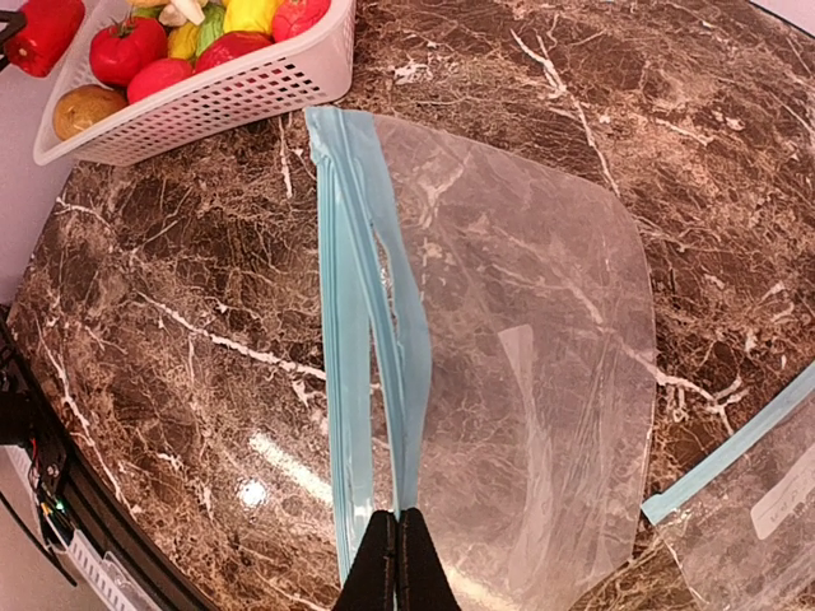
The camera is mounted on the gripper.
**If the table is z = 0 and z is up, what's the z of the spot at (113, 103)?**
88 millimetres.

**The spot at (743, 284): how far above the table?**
0 millimetres.

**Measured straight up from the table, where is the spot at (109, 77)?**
92 millimetres.

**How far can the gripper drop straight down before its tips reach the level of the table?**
171 millimetres.

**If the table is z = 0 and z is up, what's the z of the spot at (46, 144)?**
102 millimetres.

